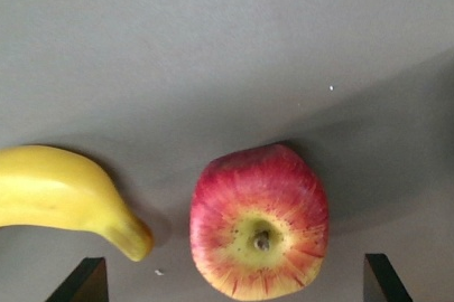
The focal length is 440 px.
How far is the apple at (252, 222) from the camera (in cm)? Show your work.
True size ≈ 5.9 cm
Edge pixels: (191, 222), (327, 222)
Size in the image = 327 − 191 = 136 px
Distance from the camera = focal length × true size / size in the image = 440 × 5.9 / 136 = 19.1 cm
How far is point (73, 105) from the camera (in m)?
0.234
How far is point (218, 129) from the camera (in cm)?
23.8
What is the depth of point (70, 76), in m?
0.232
